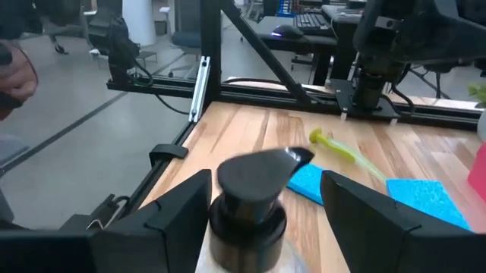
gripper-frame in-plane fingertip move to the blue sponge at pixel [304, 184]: 80 mm to the right, 132 mm down
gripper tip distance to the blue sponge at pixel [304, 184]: 265 mm
